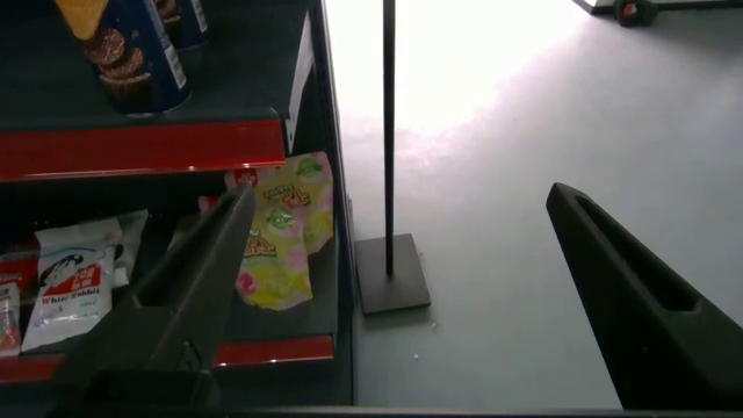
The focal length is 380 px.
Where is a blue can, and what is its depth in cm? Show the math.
Location: (117, 28)
Opposite edges: (92, 65), (164, 29)
Size in pixels = √((164 - 92)² + (65 - 29)²) = 80 px
Real size ≈ 6.1 cm
Depth = focal length · real size / size in pixels = 380 · 6.1 / 80 = 29.0 cm
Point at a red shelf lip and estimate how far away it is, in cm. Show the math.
Location: (221, 145)
Opposite edges: (140, 127), (142, 173)
Size in pixels = √((142 - 140)² + (173 - 127)²) = 46 px
Real size ≈ 4.1 cm
Depth = focal length · real size / size in pixels = 380 · 4.1 / 46 = 33.9 cm
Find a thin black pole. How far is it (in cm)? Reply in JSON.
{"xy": [388, 192], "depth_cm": 104.1}
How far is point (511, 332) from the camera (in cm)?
121.5
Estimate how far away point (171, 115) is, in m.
0.320
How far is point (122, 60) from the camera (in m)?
0.285
